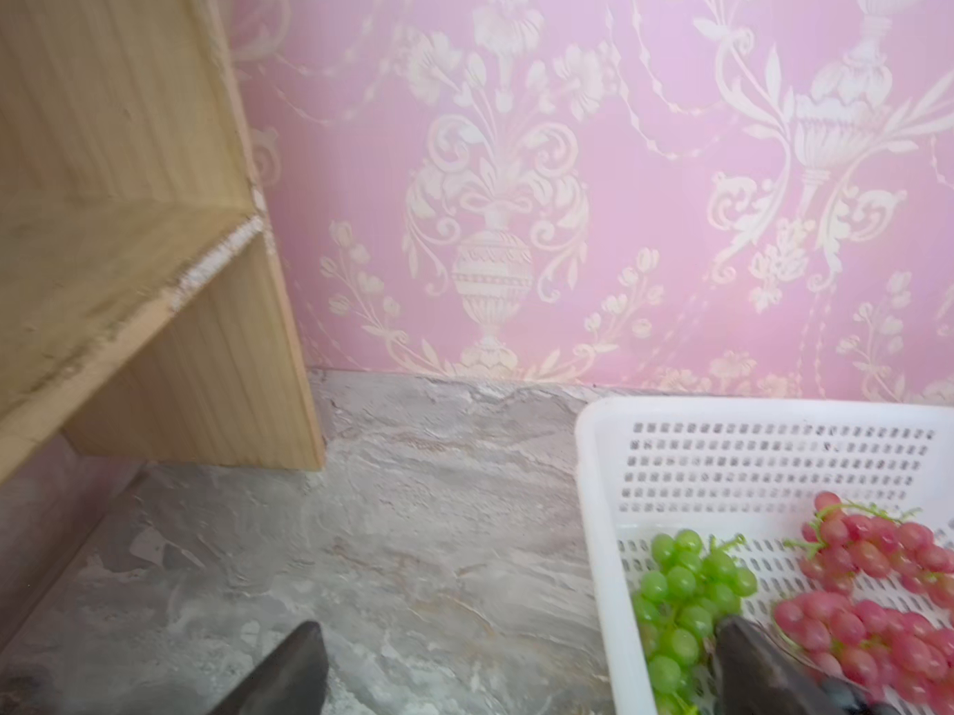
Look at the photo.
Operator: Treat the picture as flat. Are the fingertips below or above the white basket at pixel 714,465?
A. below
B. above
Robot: A
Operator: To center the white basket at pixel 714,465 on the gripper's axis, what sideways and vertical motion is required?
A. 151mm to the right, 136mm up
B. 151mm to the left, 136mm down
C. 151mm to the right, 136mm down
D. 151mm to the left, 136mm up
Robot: C
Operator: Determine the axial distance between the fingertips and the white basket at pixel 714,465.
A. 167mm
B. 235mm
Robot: B
